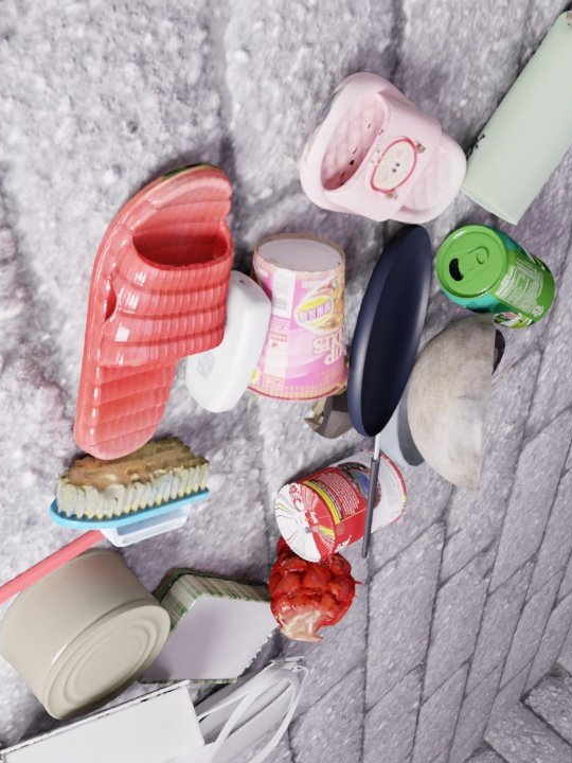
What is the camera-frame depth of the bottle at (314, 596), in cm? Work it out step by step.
Opposite edges: (336, 553), (310, 643)
Actual span across the line of sight ≈ 10.1 cm
Apparent span = sqrt((336 - 310)^2 + (643 - 553)^2) = 94 px
Focal length ≈ 970 px
Depth = focal length * actual span / apparent span = 970 * 10.1 / 94 = 104.2 cm
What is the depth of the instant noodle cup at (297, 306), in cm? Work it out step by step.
Opposite edges: (297, 232), (297, 401)
Actual span across the line of sight ≈ 13.4 cm
Apparent span = 401 - 232 = 169 px
Depth = focal length * actual span / apparent span = 970 * 13.4 / 169 = 76.9 cm
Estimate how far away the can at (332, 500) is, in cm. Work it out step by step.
Opposite edges: (281, 535), (402, 475)
Actual span across the line of sight ≈ 14.5 cm
Apparent span = sqrt((402 - 281)^2 + (535 - 475)^2) = 135 px
Depth = focal length * actual span / apparent span = 970 * 14.5 / 135 = 104.2 cm
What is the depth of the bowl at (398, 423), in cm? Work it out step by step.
Opposite edges: (408, 382), (423, 462)
Actual span across the line of sight ≈ 8.9 cm
Apparent span = sqrt((423 - 408)^2 + (462 - 382)^2) = 81 px
Depth = focal length * actual span / apparent span = 970 * 8.9 / 81 = 106.6 cm
